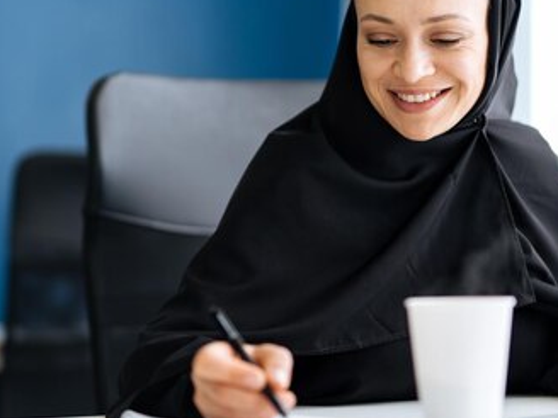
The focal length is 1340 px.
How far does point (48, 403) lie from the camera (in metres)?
2.79

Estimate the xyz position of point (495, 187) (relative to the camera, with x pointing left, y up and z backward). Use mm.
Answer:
(-269, 26, -1661)

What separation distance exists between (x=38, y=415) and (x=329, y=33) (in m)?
1.36

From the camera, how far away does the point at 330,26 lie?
11.7 feet

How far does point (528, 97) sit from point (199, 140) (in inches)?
35.4

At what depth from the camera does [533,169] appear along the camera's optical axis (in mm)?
1722

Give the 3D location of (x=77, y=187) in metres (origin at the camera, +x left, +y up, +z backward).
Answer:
(0.44, 0.05, -2.91)

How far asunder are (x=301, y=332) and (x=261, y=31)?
2087 mm

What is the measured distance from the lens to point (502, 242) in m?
1.61

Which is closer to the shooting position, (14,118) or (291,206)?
(291,206)

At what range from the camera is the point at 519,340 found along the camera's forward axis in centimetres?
160

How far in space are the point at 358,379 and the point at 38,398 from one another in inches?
55.1

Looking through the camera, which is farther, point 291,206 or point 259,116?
point 259,116

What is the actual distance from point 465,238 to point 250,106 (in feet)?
2.44

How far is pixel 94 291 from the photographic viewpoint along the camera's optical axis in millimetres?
2075

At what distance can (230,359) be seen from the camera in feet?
3.66

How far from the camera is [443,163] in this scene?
5.44 feet

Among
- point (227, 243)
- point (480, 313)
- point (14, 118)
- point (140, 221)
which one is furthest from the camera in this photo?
point (14, 118)

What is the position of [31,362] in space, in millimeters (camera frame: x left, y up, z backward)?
(514, -320, -2774)

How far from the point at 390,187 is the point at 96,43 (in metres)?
1.79

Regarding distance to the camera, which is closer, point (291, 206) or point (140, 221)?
point (291, 206)

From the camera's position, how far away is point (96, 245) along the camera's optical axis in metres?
2.07

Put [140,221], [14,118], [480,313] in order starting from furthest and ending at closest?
[14,118] > [140,221] > [480,313]
